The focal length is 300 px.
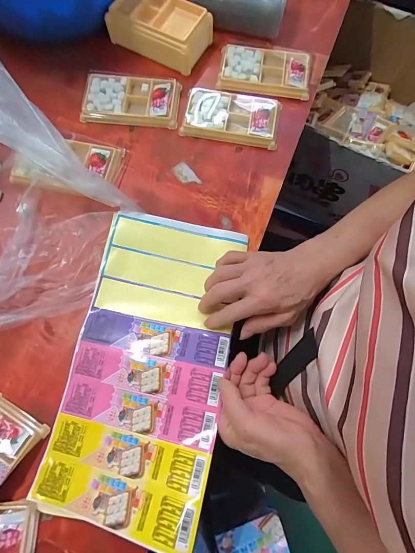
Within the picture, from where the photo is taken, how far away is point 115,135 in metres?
0.426

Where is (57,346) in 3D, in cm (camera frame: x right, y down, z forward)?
(-17.5, 8.2, 34.6)

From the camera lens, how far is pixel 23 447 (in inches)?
12.16

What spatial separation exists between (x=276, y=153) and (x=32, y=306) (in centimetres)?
38.0

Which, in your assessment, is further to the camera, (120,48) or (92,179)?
(120,48)

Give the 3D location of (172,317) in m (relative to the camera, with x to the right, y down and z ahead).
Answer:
(-0.042, 0.049, 0.355)

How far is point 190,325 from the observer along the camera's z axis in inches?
13.86

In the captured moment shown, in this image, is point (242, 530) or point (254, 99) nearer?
point (254, 99)

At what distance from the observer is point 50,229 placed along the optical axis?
14.96 inches

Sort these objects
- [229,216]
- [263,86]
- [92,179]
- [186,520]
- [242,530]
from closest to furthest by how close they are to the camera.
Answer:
1. [186,520]
2. [92,179]
3. [229,216]
4. [263,86]
5. [242,530]

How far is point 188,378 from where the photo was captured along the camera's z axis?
0.321 m

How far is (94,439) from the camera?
1.046 feet

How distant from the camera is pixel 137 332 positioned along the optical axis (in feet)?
1.134

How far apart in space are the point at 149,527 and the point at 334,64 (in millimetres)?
1004

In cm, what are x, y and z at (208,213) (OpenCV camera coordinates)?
(0.2, -8.4, 39.6)

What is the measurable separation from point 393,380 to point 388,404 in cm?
1.6

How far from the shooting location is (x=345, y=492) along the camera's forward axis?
24.9 cm

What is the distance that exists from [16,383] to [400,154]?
0.849 meters

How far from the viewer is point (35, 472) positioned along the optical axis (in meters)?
0.320

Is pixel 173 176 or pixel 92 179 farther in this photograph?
pixel 173 176

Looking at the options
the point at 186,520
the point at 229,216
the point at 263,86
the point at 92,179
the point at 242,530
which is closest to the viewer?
the point at 186,520

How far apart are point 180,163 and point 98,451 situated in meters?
0.366

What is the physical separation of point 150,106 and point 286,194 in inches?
18.71
